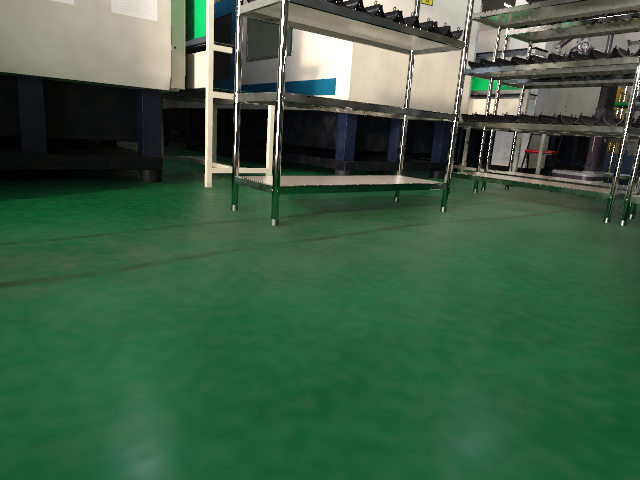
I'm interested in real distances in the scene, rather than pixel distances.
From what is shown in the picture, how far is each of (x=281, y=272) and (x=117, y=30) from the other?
2.45 m

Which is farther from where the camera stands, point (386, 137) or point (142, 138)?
point (386, 137)

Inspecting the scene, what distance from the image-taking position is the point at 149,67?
3.23 metres

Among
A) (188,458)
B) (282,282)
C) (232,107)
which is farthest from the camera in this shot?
(232,107)

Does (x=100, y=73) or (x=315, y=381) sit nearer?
(x=315, y=381)

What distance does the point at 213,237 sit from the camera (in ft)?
6.52

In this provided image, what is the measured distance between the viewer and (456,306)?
1.36 m

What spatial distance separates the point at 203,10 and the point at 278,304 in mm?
2851

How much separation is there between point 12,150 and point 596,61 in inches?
162.37

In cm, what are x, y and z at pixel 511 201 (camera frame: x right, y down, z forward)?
(167.2, -33.6, 398.3)

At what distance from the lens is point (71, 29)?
2902mm

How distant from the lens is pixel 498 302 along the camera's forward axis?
4.671ft

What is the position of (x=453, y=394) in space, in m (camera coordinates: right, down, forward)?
(0.260, 0.301, 0.890)

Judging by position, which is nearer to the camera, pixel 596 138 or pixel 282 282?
pixel 282 282

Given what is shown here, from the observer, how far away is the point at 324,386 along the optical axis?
88.6cm

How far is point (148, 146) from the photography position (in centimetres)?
352.1

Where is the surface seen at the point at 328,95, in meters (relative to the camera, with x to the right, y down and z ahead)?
(0.086, -1.456, 4.597)

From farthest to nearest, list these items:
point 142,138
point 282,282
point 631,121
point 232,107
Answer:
point 232,107 > point 142,138 > point 631,121 > point 282,282

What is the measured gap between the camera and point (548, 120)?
3.52 metres

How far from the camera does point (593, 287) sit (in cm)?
164.9

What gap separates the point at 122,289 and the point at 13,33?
2.35 m

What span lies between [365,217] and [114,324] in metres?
1.83

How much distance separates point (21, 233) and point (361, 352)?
1548mm
